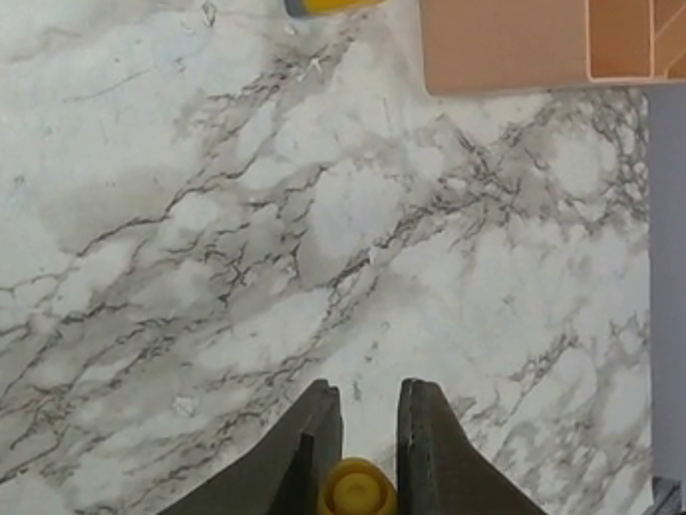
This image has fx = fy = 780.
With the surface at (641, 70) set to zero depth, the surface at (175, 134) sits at -11 centimetres.
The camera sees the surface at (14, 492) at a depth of 25 centimetres.
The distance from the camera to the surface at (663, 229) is 67 centimetres.
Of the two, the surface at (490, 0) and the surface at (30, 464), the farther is the surface at (490, 0).
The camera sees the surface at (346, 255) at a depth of 36 centimetres.
